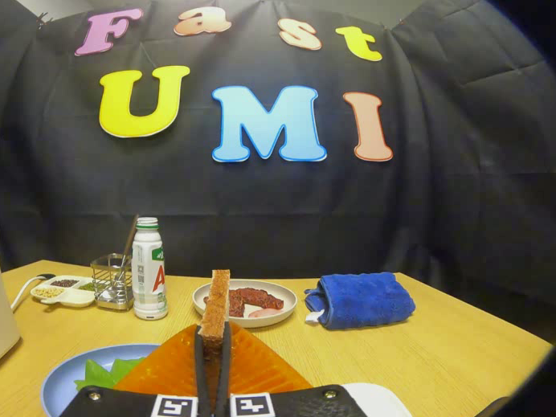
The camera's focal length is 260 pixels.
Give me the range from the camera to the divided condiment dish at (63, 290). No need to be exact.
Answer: Roughly 36 cm.
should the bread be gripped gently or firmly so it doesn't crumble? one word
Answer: Gently
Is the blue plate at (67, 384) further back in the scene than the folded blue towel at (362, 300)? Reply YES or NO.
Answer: NO.
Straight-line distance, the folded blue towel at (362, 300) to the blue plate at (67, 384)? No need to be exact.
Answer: Roughly 45 cm.
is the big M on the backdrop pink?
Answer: No, it's blue.
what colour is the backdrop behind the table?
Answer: Black
